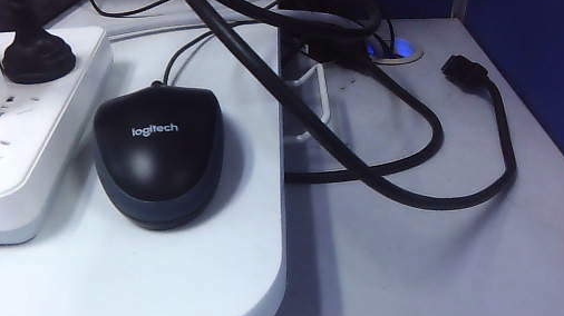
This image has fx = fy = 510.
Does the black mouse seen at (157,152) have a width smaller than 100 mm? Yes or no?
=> yes
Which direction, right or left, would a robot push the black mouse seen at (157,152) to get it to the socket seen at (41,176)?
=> left
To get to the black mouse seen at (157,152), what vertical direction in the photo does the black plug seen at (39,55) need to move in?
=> down
